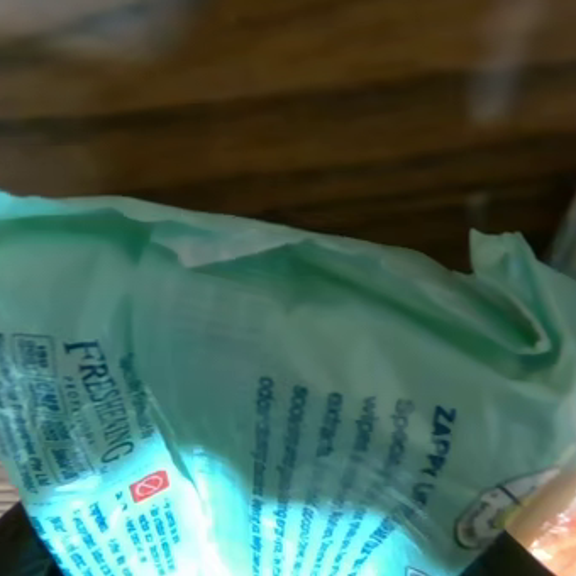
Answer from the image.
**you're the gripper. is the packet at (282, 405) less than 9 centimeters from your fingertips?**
yes

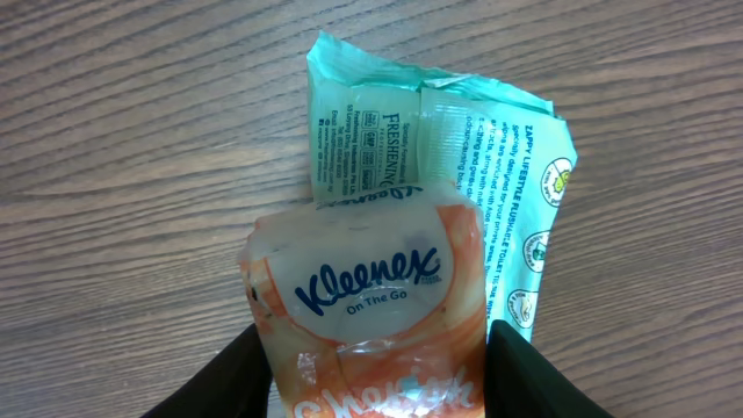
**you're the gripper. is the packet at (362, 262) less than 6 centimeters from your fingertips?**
yes

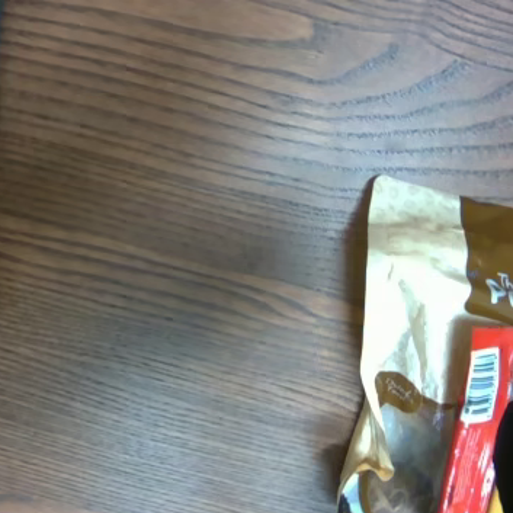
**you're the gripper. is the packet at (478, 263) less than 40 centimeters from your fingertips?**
yes

